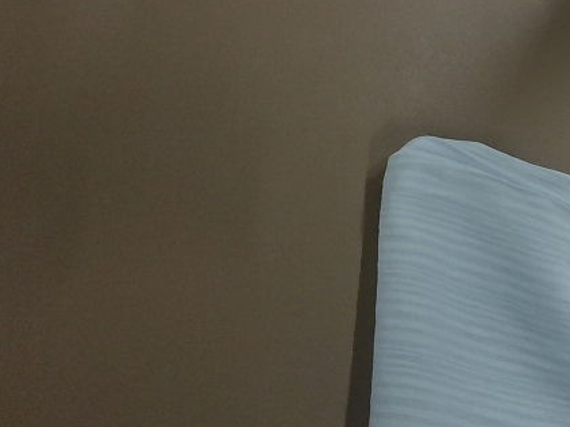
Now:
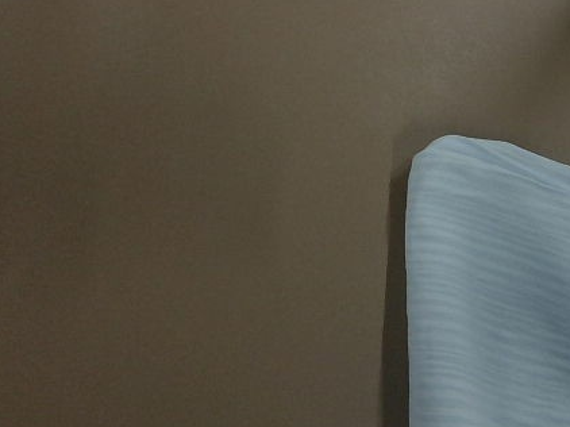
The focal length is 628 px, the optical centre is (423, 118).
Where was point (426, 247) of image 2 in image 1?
[396, 247]
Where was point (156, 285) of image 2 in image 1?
[130, 281]
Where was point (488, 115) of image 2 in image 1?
[464, 117]
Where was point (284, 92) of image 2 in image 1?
[261, 93]
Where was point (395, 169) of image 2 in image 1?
[370, 169]
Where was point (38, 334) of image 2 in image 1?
[13, 327]
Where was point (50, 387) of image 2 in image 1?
[24, 379]
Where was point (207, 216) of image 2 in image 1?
[182, 214]
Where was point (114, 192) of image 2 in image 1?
[90, 189]
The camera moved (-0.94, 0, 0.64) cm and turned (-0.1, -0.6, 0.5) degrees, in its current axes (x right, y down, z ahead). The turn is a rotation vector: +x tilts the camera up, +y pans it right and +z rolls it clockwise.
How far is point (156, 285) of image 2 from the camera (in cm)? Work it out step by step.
In image 1: (130, 281)
Lens distortion: small
Without the rotation = (130, 281) rotated by (0.1, 0.6, -0.5) degrees = (140, 282)
Disparity in x = 140 - 156 = -16 px
Pixels from centre = 140 - 423 = -283 px
Depth = (focal length × move right - pixels from centre × move ahead) / disparity = (628 × (-0.94) - (-283) × 0.64) / (-16) = (-590.32 - (-181.12)) / (-16) = -409.2 / (-16) = 25.6 cm
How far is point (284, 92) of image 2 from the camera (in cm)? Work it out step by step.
In image 1: (261, 93)
Lens distortion: small
Without the rotation = (261, 93) rotated by (0.1, 0.6, -0.5) degrees = (268, 93)
Disparity in x = 268 - 284 = -16 px
Pixels from centre = 268 - 423 = -155 px
Depth = (focal length × move right - pixels from centre × move ahead) / disparity = (628 × (-0.94) - (-155) × 0.64) / (-16) = (-590.32 - (-99.2)) / (-16) = -491.12 / (-16) = 30.7 cm
